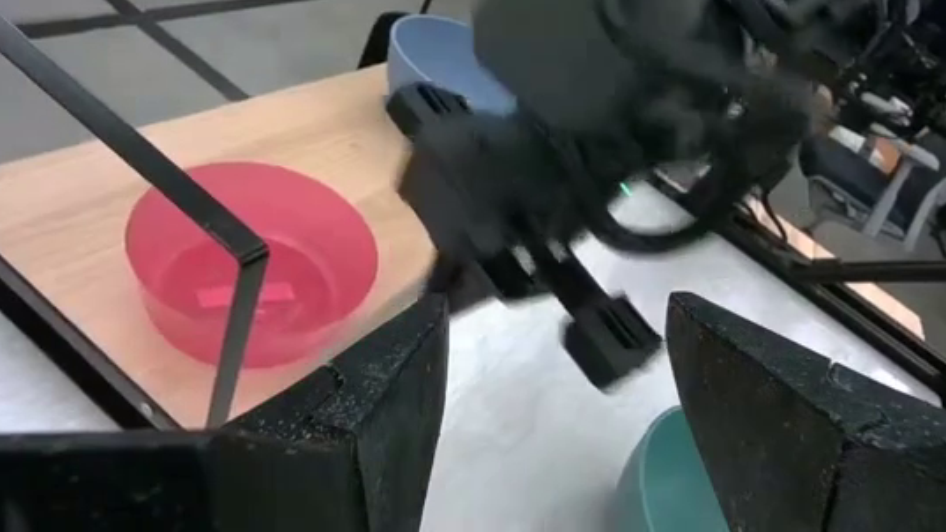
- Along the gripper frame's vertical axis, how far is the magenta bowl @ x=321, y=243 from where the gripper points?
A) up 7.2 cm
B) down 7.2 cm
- B)
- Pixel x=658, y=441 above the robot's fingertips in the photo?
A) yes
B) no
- B)
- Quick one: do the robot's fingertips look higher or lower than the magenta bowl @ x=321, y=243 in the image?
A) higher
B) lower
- B)
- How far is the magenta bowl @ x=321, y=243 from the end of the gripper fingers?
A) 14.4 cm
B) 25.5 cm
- B)
